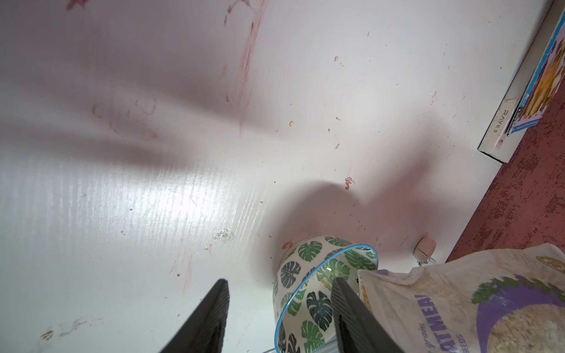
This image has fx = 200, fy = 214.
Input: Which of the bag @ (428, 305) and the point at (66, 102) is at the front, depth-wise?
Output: The closer one is the point at (66, 102).
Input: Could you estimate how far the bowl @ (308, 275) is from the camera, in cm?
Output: Around 15.2cm.
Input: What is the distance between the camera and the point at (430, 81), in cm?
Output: Somewhere near 23.0cm.
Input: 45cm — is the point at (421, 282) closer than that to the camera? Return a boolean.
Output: True
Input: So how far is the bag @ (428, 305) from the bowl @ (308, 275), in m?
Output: I'd say 0.106m.
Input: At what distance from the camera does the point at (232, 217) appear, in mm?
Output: Around 161mm.
